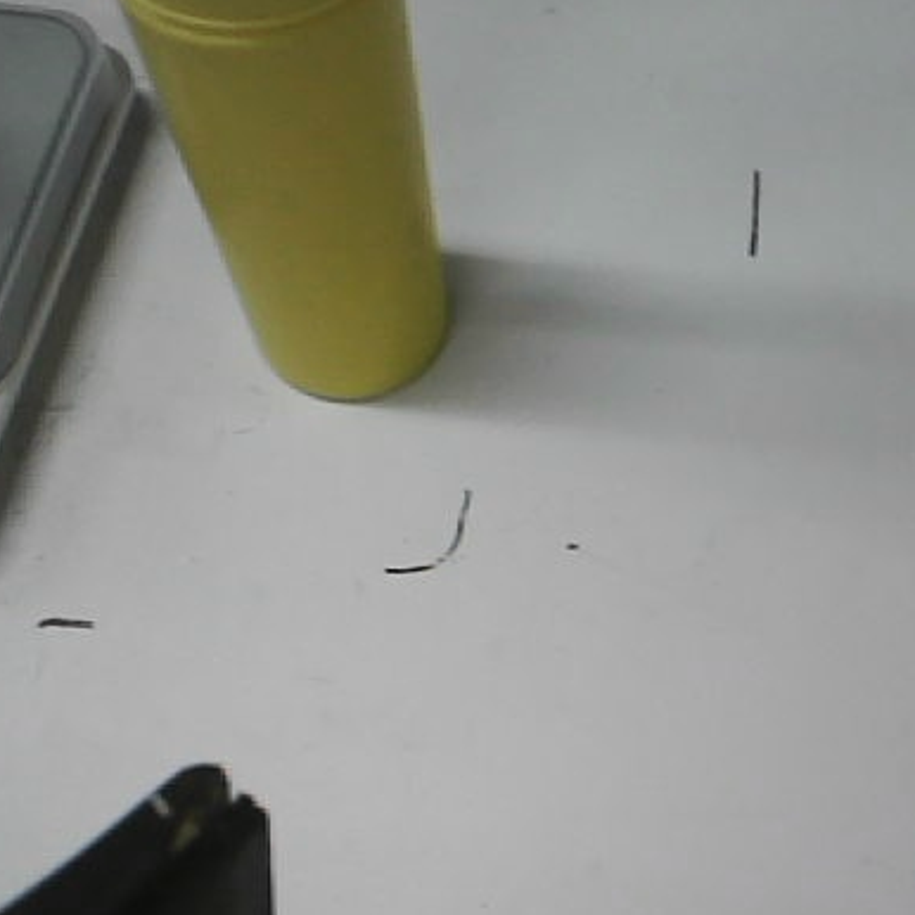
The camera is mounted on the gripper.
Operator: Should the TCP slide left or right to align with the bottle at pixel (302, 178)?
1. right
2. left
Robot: 2
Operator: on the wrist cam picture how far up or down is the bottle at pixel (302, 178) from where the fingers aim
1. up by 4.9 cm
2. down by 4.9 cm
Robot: 1
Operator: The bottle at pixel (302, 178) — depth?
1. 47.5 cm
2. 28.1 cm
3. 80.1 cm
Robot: 2
